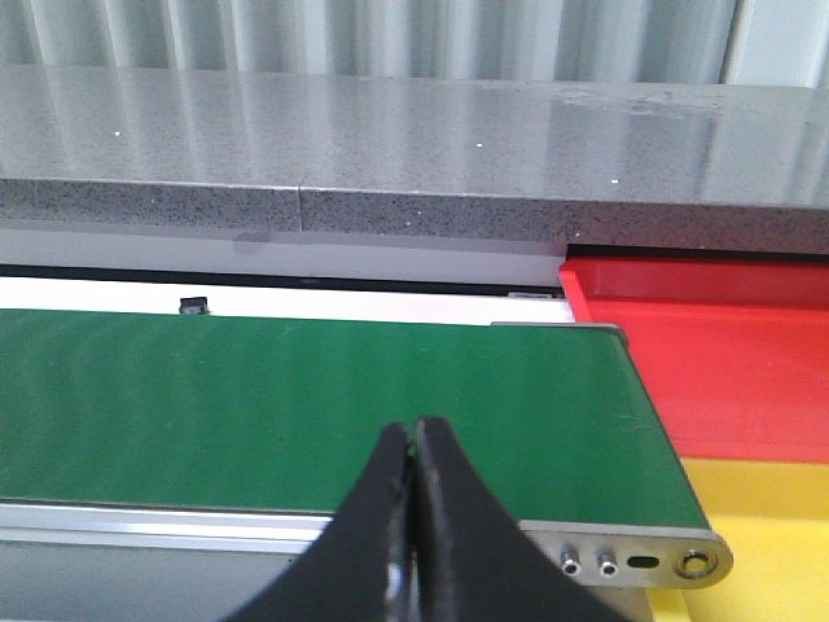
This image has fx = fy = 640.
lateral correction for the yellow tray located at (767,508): right
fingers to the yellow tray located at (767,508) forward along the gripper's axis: 0.176 m
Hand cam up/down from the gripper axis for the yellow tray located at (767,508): down
